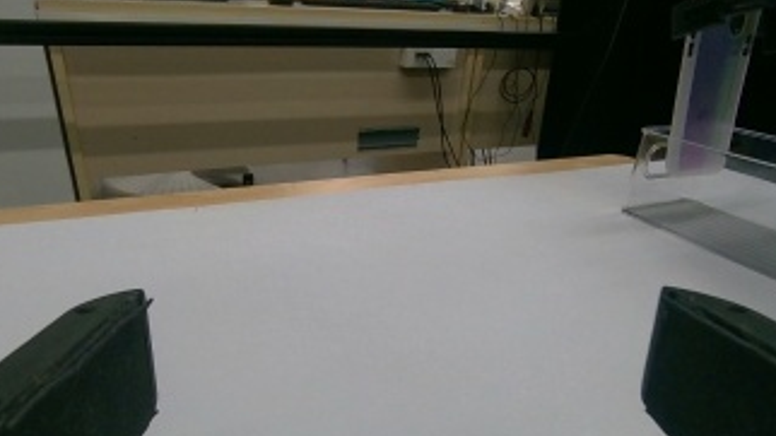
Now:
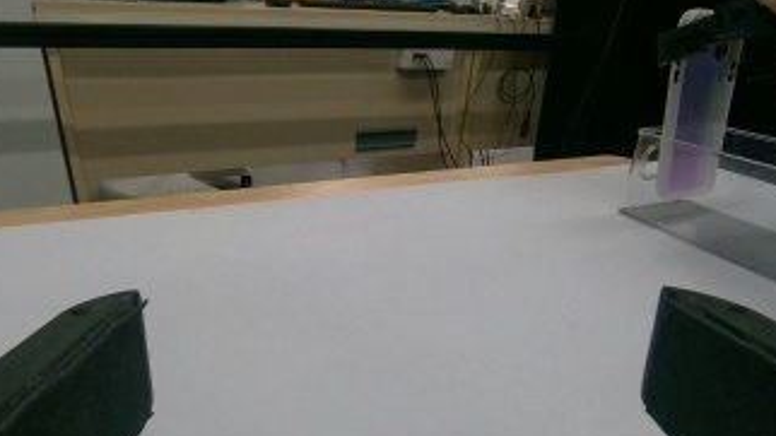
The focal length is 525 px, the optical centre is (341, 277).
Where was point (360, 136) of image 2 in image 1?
[362, 134]
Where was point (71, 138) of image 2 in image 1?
[73, 136]
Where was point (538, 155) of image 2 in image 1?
[540, 154]
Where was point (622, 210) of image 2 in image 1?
[626, 210]
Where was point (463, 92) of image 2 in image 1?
[466, 91]
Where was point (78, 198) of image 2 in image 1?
[80, 196]
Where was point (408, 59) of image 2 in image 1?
[410, 57]
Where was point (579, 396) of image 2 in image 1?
[582, 396]
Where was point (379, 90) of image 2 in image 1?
[381, 89]
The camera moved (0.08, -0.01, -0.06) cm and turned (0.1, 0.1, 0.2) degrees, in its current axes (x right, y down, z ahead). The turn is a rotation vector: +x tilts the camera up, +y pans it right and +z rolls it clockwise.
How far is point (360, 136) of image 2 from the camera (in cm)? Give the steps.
In image 1: (362, 134)
Lens distortion: small
Without the rotation = (362, 134) rotated by (-0.1, -0.1, -0.2) degrees = (361, 135)
Disparity in x = 361 − 360 = 1 px, too small to triangulate
Estimated depth ≈ 162.3 cm
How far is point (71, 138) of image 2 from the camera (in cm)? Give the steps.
In image 1: (73, 136)
Lens distortion: small
Without the rotation = (73, 136) rotated by (-0.1, -0.1, -0.2) degrees = (71, 138)
Disparity in x = 71 − 71 = 0 px, too small to triangulate
Estimated depth ≈ 130.8 cm
